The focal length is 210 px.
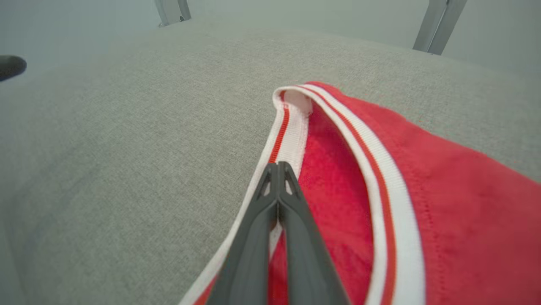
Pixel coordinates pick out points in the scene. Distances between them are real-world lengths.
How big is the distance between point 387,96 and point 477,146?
75 mm

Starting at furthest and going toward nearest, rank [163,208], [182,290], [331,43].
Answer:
1. [331,43]
2. [163,208]
3. [182,290]

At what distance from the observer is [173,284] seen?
109mm

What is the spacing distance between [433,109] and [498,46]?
0.515 metres

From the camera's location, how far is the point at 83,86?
26.5 cm

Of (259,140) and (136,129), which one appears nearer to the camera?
(259,140)

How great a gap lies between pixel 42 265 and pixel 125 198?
67 mm

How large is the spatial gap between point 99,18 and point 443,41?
3.608ft

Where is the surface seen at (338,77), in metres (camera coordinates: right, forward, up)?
(0.070, 0.213, 0.076)

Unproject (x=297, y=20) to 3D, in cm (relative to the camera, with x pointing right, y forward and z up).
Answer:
(9.4, 69.3, 44.1)

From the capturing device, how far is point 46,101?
10.07 inches

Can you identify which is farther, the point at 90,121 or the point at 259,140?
the point at 90,121

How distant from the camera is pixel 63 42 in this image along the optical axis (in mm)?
642

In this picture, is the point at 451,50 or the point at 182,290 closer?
the point at 182,290

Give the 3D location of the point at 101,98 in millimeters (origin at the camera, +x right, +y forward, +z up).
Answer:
(-195, 236, 62)

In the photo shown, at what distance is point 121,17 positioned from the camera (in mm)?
792

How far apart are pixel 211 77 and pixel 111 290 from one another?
0.674ft

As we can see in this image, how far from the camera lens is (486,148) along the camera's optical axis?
13.9 centimetres

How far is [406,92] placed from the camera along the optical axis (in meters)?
0.188

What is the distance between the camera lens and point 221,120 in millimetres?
183

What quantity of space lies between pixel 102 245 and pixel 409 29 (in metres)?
0.717

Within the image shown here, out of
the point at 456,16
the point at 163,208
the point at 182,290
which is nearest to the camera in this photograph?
the point at 182,290

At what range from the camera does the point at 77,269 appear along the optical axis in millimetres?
124
